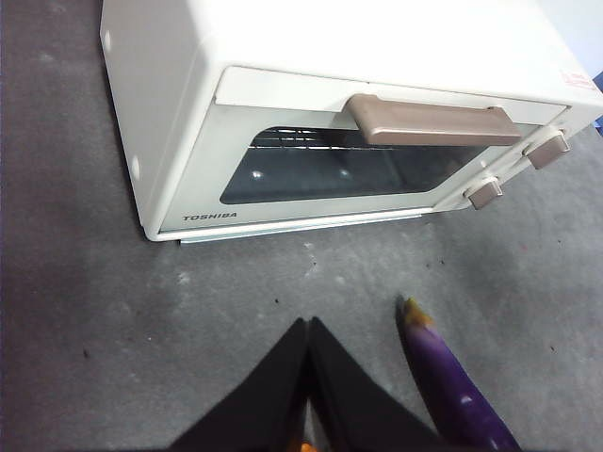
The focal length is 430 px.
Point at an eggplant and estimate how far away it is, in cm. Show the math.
Position in the image: (452, 377)
Edges: (422, 399), (463, 370)
Size in the image = sqrt((463 - 422)^2 + (399 - 370)^2) = 50 px
Real size ≈ 4.5 cm
Distance from the camera = focal length * real size / size in the image = 430 * 4.5 / 50 = 38.7 cm
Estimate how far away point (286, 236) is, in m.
0.40
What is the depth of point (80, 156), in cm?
34.7
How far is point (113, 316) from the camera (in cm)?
30.0
